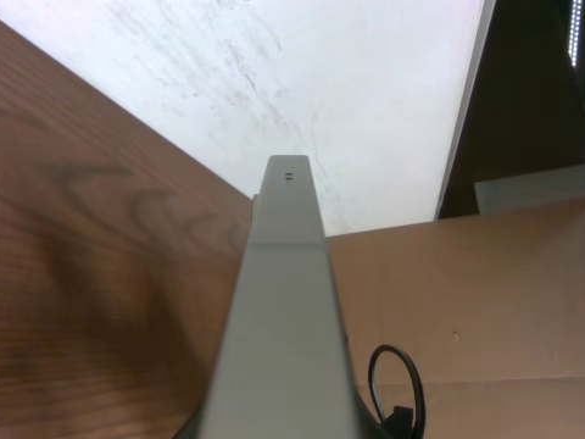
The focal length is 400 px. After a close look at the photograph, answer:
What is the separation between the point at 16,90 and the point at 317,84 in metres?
0.273

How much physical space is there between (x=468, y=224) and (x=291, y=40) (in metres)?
0.869

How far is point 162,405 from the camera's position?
0.414m

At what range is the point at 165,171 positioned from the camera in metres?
0.493

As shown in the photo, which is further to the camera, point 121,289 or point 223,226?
point 223,226

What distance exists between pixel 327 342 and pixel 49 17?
35.1cm

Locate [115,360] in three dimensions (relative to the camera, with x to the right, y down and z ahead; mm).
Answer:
(-162, 128, 358)

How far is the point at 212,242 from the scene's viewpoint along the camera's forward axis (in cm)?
59.1

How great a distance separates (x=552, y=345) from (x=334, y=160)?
732 millimetres

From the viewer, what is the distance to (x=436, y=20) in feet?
1.130

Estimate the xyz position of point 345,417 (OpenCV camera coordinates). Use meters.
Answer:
(0.008, 0.030, 0.060)

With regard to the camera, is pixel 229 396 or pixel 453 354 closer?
pixel 229 396

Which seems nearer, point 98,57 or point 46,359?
point 46,359

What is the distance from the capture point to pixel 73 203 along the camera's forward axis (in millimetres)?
341

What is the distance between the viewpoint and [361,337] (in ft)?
3.536

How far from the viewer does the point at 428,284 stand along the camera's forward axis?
105.6 cm

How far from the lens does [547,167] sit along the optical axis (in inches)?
43.48
